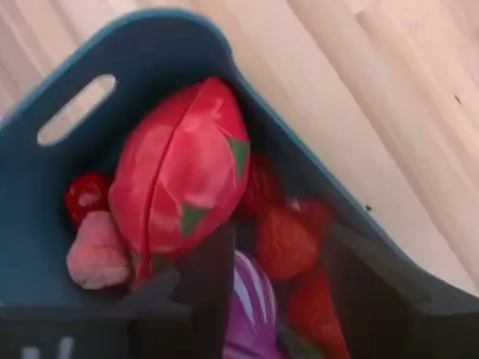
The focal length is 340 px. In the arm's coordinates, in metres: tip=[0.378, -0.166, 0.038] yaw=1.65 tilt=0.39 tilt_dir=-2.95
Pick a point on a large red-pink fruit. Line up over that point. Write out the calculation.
Large red-pink fruit: at (183, 173)
Going straight down, the gripper lands at: (281, 225)
Error right in the image ≈ -0.034 m
Error up in the image ≈ 0.019 m
Image right, in the arm's axes = (cos(yaw), sin(yaw)) = (cos(1.65), sin(1.65)) = (-0.079, 0.997)
Image up, in the arm's axes = (-sin(yaw), cos(yaw)) = (-0.997, -0.079)
Move = error right × image right + error up × image up = -0.034 × (-0.079, 0.997) + 0.019 × (-0.997, -0.079) = (-0.016, -0.035) m
Goal = tip + move = (0.378, -0.166) + (-0.016, -0.035) = (0.362, -0.201) m
Length of the move = √((-0.016)² + (-0.035)²) = 0.038 m
Lined up already (within 0.02 m)? 0.038 ≥ 0.02, so no
